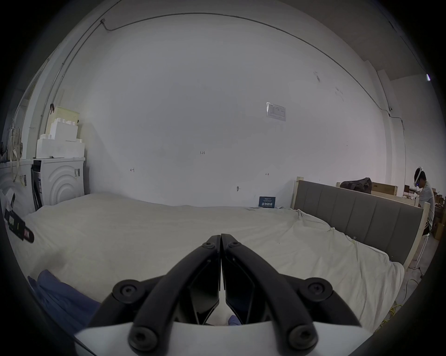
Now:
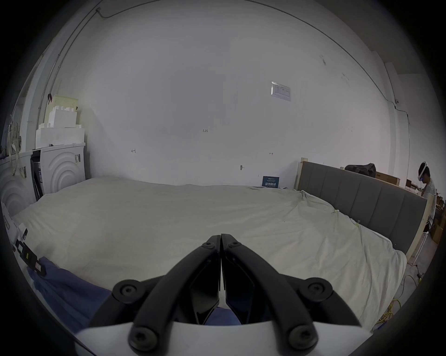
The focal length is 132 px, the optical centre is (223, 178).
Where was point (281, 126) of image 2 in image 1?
[276, 147]
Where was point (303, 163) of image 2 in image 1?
[299, 181]
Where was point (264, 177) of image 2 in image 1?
[260, 197]
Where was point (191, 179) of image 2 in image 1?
[188, 200]
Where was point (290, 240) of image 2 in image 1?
[284, 262]
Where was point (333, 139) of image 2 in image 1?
[329, 155]
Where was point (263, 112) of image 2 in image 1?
[259, 134]
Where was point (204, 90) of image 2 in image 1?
[201, 112]
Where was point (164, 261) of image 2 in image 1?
hidden
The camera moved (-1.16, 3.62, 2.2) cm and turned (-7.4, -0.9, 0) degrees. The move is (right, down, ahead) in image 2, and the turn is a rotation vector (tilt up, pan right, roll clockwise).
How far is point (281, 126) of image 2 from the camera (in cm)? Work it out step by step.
Match in image 1: (276, 147)
Lens distortion: too large to triangulate
Depth ≈ 111.3 cm
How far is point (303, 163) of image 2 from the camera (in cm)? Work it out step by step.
Match in image 1: (299, 181)
Lens distortion: too large to triangulate
Depth ≈ 111.5 cm
